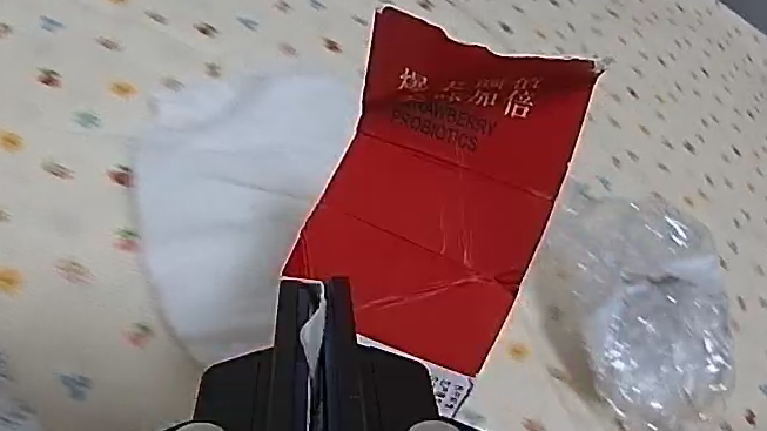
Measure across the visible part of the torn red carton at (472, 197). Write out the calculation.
Actual size: about 4.3 cm
Opposite edges: (345, 152), (545, 224)
Size in the image = sqrt((545 - 345)^2 + (224 - 152)^2) = 213 px
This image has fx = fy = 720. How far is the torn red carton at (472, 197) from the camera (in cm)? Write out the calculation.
Distance = focal length * actual size / size in the image = 720 * 4.3 / 213 = 14.5 cm
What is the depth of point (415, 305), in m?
0.13
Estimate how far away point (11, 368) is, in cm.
16.4
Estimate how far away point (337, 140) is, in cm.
23.1
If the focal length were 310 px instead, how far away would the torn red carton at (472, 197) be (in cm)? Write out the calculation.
Distance = focal length * actual size / size in the image = 310 * 4.3 / 213 = 6.3 cm
